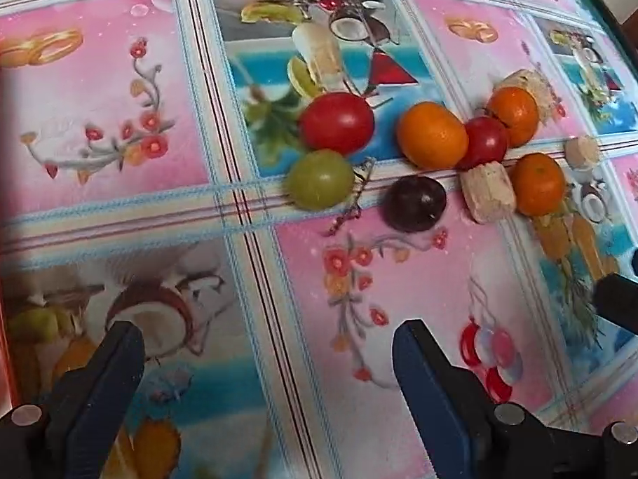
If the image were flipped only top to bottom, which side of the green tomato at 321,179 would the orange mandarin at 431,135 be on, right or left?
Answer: right
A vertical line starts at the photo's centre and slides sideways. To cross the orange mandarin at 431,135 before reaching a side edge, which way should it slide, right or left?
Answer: right
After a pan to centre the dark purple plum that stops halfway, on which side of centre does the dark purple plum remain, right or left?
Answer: right
